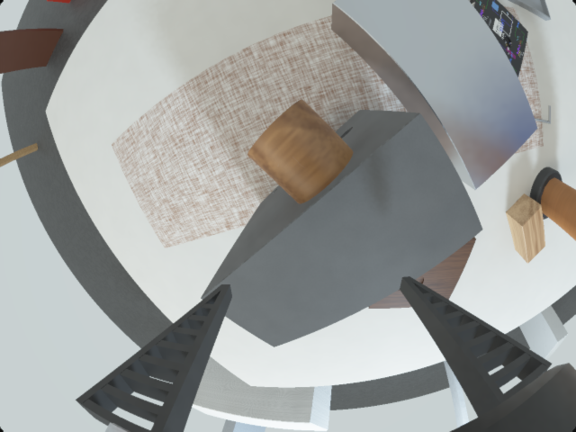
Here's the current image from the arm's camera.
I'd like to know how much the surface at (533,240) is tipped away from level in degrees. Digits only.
0

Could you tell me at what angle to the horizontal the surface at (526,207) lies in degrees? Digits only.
90

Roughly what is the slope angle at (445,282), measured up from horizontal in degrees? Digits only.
0

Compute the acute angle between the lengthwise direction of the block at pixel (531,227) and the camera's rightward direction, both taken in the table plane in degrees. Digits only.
43

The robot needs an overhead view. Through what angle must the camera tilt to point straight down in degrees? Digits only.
29

